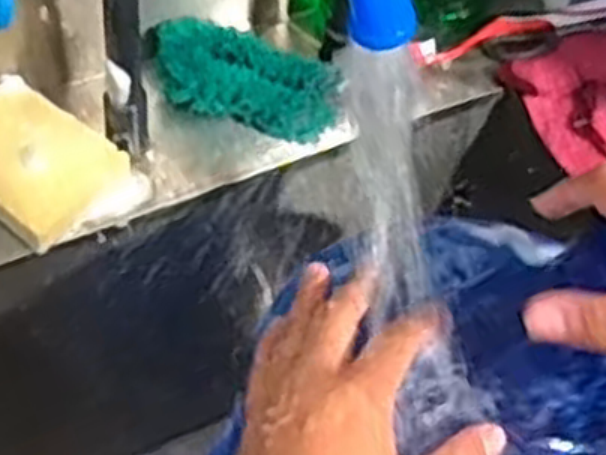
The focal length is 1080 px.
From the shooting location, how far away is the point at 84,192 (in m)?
0.65

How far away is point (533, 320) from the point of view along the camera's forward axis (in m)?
0.43

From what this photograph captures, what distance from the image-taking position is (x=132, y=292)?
37.04 inches

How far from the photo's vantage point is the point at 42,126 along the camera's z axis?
2.155ft

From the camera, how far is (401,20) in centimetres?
31.4

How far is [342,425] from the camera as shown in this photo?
0.45 m

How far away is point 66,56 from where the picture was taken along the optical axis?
27.86 inches

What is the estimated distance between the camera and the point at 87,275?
930 mm
